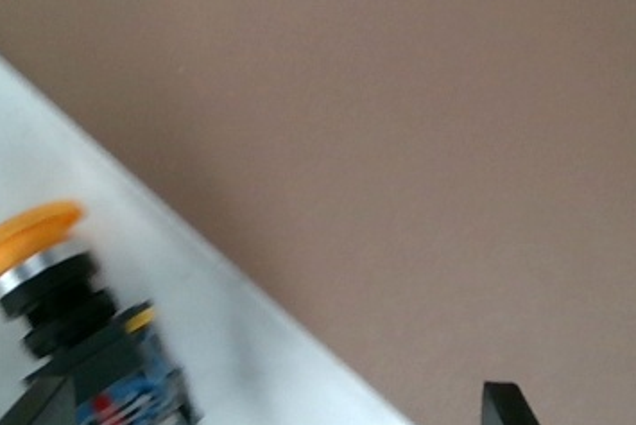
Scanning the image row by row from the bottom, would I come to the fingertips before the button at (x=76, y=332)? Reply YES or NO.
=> YES.
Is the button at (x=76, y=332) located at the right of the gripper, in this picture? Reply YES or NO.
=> NO.
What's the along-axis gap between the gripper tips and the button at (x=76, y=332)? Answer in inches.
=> The button at (x=76, y=332): 1.2 inches.
